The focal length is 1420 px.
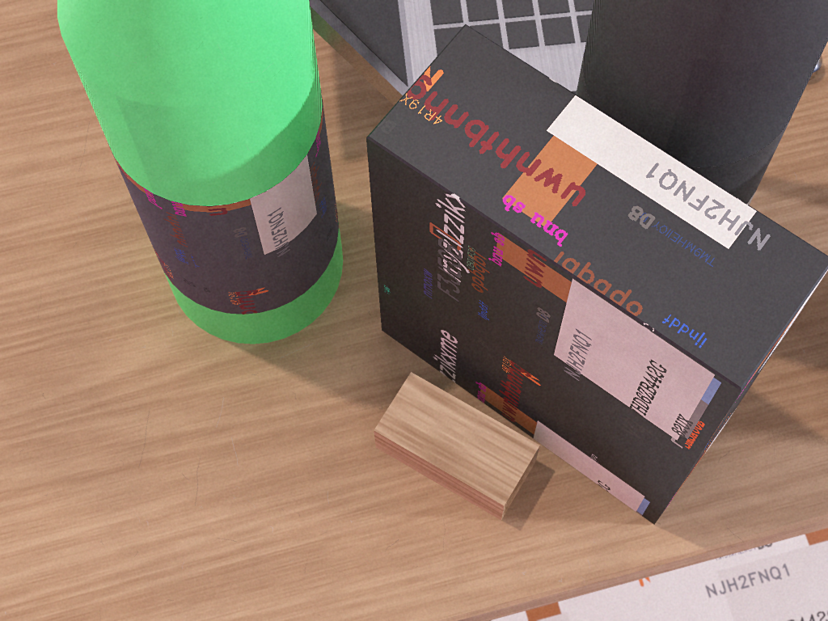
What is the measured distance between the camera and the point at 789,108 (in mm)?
544

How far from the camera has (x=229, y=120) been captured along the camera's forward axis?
1.638 feet

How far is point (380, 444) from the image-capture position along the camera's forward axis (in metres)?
0.67

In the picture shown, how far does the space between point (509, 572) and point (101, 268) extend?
0.832ft

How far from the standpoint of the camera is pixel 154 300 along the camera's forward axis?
709 millimetres

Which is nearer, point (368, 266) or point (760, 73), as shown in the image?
point (760, 73)

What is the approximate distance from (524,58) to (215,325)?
0.707 ft

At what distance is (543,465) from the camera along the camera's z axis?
2.218 feet

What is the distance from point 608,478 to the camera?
2.143 ft

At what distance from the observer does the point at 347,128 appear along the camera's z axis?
0.74m

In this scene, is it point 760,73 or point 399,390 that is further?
point 399,390

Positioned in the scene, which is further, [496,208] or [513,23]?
[513,23]

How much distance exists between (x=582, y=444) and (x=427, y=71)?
19.8cm

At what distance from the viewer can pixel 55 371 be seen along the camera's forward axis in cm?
69.6

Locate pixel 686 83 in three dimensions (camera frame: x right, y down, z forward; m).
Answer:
(0.097, -0.081, 0.507)

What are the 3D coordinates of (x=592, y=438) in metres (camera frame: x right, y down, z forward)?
(0.078, 0.056, 0.623)

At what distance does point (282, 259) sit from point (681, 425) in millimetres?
189
